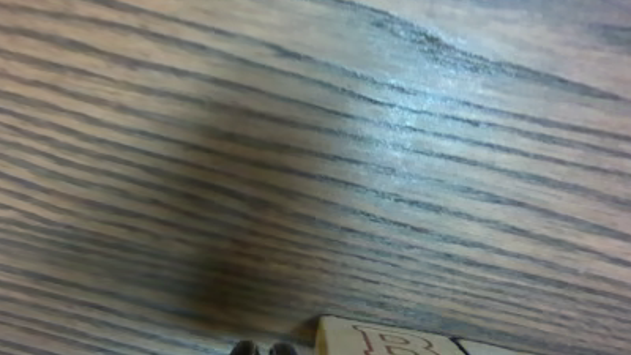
estimated depth of the spot at column 439, row 40 (cm) = 12
lens-to-spot at column 488, row 152 distance (cm) = 12
camera depth of the spot at column 205, row 163 (cm) = 12
the spot at column 111, row 278 distance from viewpoint (cm) = 12
sensor-to-spot at column 48, row 89 distance (cm) = 12
